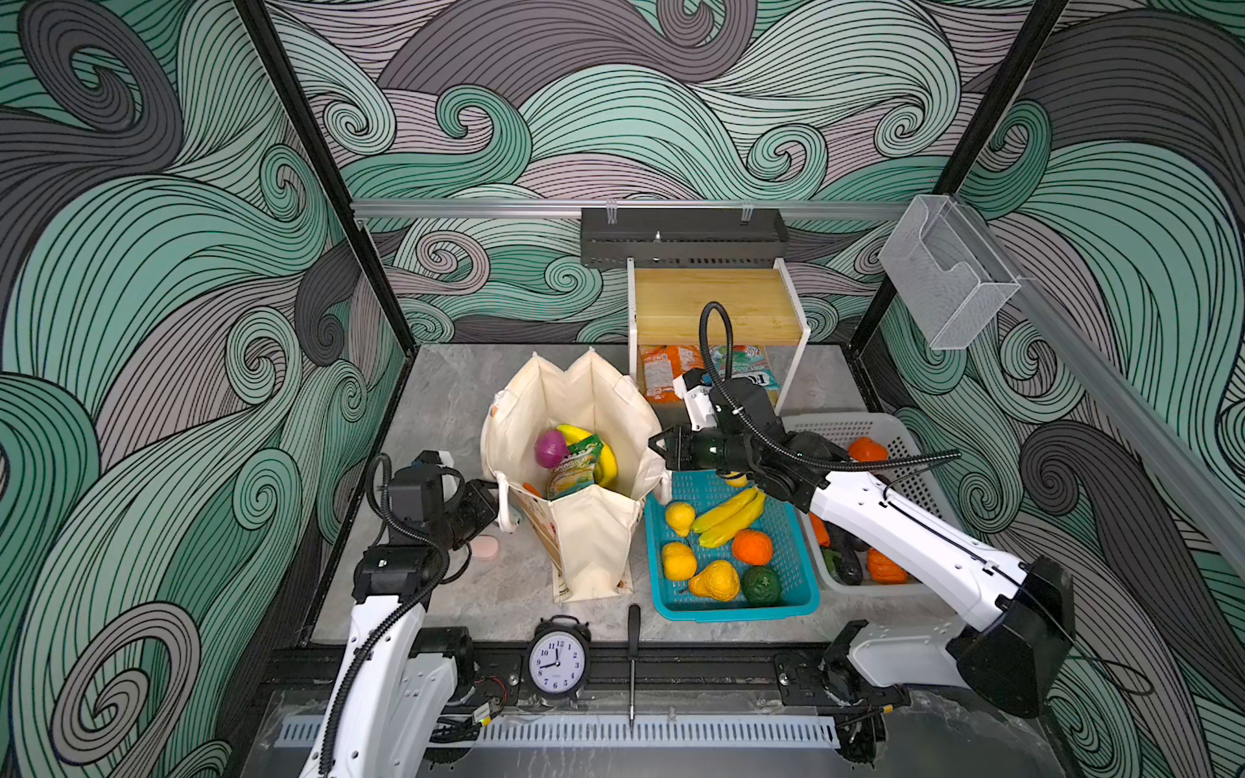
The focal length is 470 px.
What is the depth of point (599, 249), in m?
0.896
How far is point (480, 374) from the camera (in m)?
1.183
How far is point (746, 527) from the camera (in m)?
0.893
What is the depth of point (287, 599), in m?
0.816
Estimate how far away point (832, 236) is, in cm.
103.9
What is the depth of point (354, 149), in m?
0.888
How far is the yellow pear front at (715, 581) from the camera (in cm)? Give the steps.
True size: about 8.6 cm
Edge pixels: (690, 581), (740, 581)
Size in the image = 740 - 690 = 50 px
Distance = focal length * true size / size in the image = 470 * 8.6 / 50 = 80.8 cm
